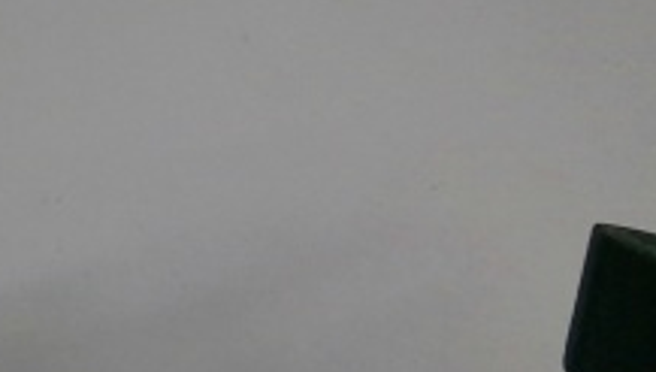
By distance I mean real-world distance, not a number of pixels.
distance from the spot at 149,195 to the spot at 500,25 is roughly 163 millimeters
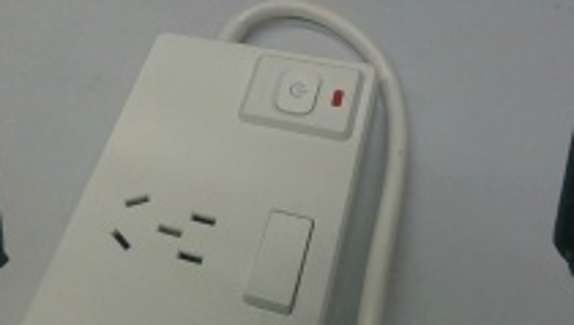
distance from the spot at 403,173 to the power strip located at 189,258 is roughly 78 millimeters
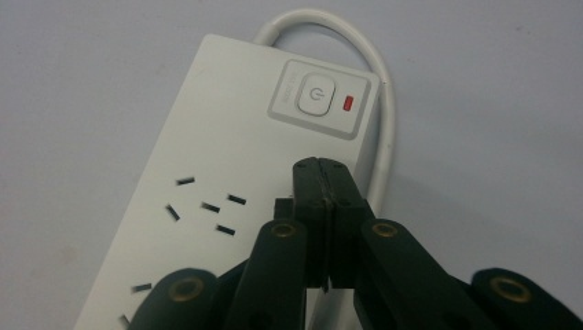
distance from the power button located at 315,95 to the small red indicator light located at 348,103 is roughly 14 millimeters
